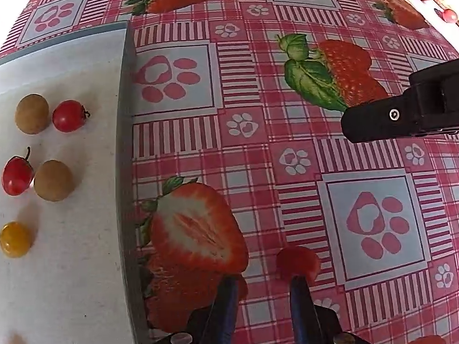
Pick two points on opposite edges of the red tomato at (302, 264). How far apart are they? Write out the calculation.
True span ≈ 2.6 cm
Edge pixels: (275, 261), (320, 266)
Apparent span = sqrt((320 - 275)^2 + (266 - 261)^2) = 45 px
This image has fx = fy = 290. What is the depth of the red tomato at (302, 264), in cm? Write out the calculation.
Distance from the camera = focal length * true span / apparent span = 290 * 2.6 / 45 = 16.8 cm
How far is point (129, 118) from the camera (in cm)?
15.5
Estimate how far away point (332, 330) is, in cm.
8.4
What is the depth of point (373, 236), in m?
0.18
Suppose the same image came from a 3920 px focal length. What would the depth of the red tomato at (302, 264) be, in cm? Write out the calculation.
Distance from the camera = focal length * true span / apparent span = 3920 * 2.6 / 45 = 226.5 cm
